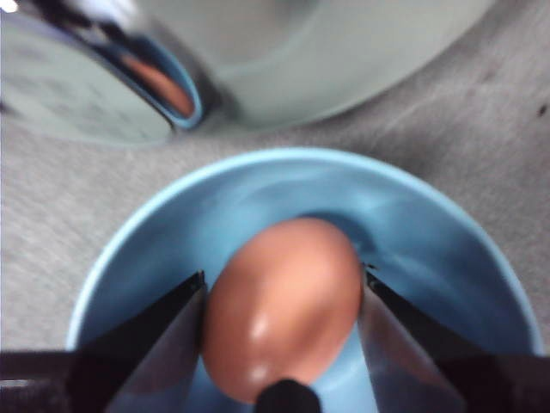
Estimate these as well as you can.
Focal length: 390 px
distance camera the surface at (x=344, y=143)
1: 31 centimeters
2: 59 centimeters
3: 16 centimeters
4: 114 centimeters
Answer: 3
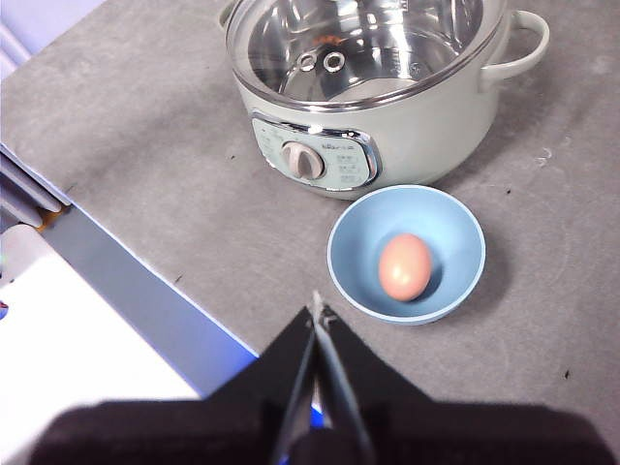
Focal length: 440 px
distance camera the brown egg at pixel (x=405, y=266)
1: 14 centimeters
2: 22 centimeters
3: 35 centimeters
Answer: 3
